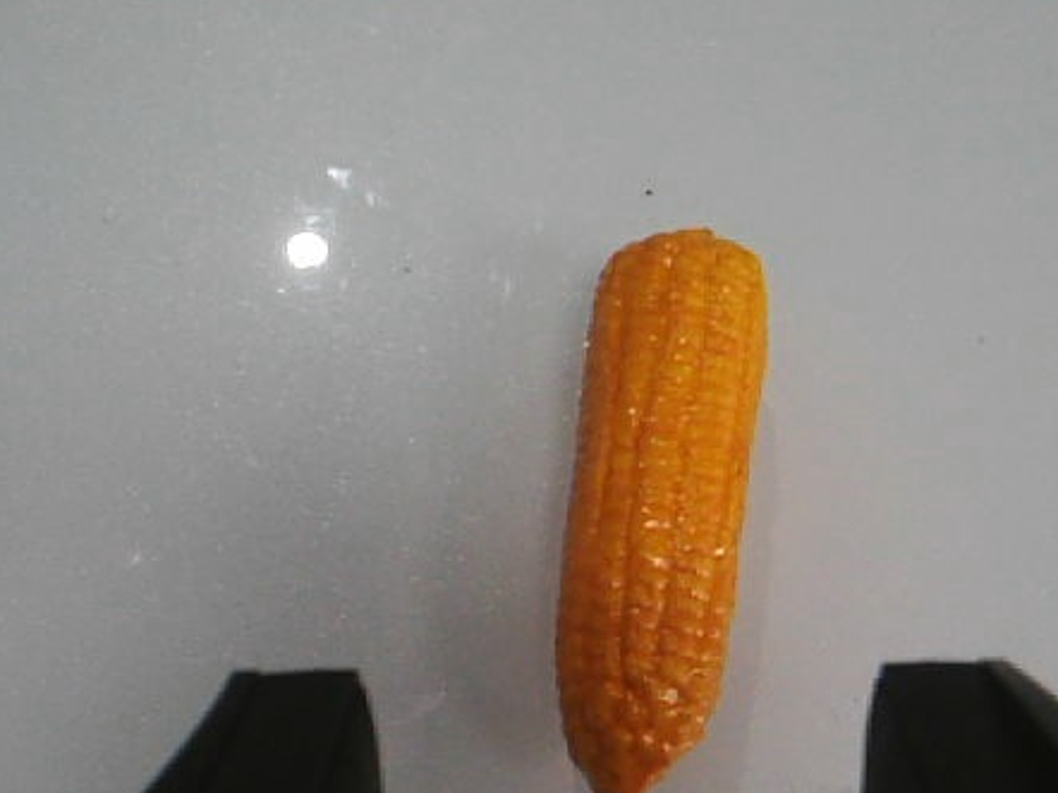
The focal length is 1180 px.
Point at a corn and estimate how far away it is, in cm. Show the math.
Location: (678, 327)
Edges: (570, 507), (741, 529)
Size in the image = √((741 − 570)² + (529 − 507)²) = 172 px
Real size ≈ 3.8 cm
Depth = focal length × real size ÷ size in the image = 1180 × 3.8 ÷ 172 = 26.1 cm
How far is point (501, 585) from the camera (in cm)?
28.5
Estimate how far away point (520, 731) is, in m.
0.272
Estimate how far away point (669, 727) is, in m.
0.246
